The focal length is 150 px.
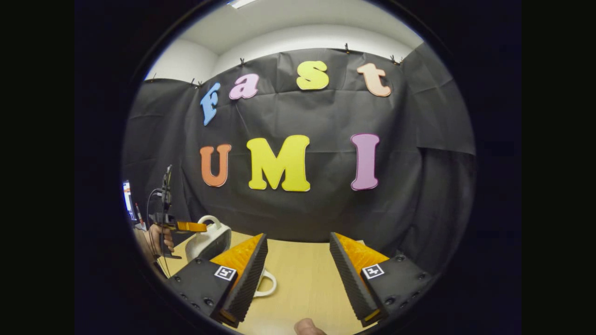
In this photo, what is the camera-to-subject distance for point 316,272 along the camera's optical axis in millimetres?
572

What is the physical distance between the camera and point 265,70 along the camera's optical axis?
71.1cm

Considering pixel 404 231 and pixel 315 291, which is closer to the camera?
pixel 315 291

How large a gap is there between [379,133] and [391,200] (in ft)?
1.34

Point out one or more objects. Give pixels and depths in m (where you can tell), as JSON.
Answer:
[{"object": "lid", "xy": [210, 242]}, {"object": "wooden table", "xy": [302, 279], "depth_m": 0.533}]

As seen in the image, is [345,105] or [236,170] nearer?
[345,105]

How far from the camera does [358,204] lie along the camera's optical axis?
0.74 m

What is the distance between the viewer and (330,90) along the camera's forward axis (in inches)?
26.24

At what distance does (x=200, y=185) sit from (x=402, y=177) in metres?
1.33

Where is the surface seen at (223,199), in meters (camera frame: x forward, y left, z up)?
(0.947, 0.481, -0.135)

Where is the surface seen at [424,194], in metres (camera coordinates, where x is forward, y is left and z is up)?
(0.670, -0.776, -0.090)

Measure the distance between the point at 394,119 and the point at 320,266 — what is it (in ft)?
3.07

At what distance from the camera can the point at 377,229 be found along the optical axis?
2.448 ft

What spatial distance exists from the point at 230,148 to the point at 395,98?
105.0 cm

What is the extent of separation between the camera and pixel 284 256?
2.341 feet

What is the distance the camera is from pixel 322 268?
0.60 meters

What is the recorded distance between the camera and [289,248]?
2.567ft
